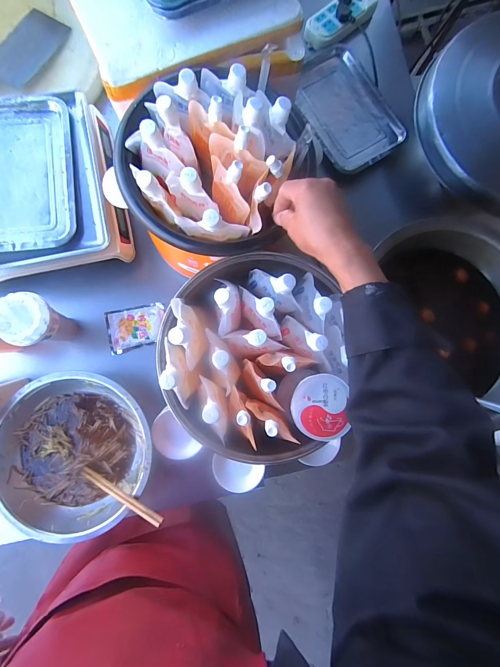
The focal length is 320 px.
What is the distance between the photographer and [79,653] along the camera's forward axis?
0.929ft

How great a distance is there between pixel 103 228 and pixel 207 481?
0.529m

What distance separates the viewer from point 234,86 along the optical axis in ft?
1.497

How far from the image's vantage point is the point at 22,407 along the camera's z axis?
57.6 centimetres

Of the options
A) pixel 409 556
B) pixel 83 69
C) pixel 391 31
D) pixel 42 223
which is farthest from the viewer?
pixel 391 31

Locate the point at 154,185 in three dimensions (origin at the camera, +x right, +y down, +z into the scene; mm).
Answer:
(-126, -196, 421)

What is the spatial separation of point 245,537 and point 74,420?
956 millimetres

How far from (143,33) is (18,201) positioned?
1.110 feet

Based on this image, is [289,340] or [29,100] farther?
[29,100]

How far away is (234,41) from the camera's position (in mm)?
486

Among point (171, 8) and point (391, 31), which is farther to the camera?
point (391, 31)

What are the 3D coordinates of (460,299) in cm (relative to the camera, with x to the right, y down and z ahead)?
(39.7, -6.5, 60.0)

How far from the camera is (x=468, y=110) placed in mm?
590

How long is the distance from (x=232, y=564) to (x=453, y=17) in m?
1.645

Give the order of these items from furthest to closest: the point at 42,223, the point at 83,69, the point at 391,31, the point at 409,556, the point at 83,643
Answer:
1. the point at 391,31
2. the point at 83,69
3. the point at 42,223
4. the point at 83,643
5. the point at 409,556

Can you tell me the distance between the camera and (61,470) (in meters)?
0.590

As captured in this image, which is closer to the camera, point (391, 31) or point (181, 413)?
point (181, 413)

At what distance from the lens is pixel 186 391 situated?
0.470m

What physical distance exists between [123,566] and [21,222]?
0.581 meters

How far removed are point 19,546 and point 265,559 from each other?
96.0 cm

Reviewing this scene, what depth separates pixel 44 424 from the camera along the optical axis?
23.36 inches

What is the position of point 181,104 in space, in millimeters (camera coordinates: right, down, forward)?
(-102, -342, 477)

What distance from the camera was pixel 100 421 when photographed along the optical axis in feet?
2.006
